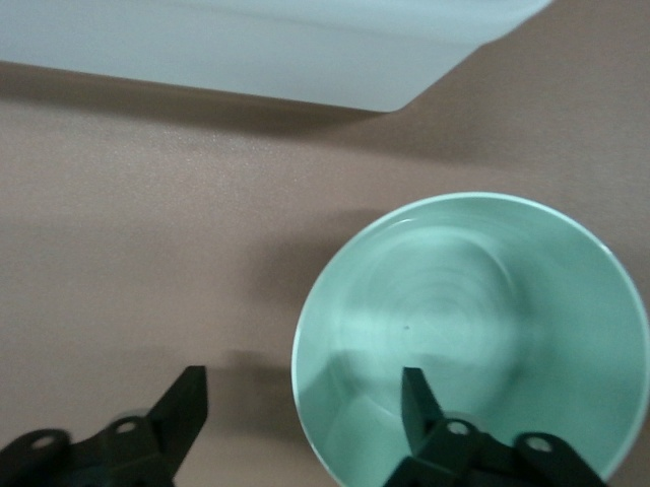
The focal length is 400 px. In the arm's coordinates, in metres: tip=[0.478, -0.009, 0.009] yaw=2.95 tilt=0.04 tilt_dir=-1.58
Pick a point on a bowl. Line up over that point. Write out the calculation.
Bowl: at (477, 325)
Spot straight below the gripper: (303, 396)
Error right in the picture ~ 0.079 m
Error up in the picture ~ 0.024 m
Picture right, in the arm's axes = (cos(yaw), sin(yaw)) = (cos(2.95), sin(2.95)) = (-0.982, 0.190)
Picture up, in the arm's axes = (-sin(yaw), cos(yaw)) = (-0.190, -0.982)
Move = error right * picture right + error up * picture up = 0.079 * (-0.982, 0.190) + 0.024 * (-0.190, -0.982) = (-0.082, -0.009) m
Target = tip + move = (0.478, -0.009) + (-0.082, -0.009) = (0.396, -0.018) m
Distance to move = sqrt((-0.082)**2 + (-0.009)**2) = 0.082 m
Lined up already (within 0.02 m)? 0.082 >= 0.02, so no
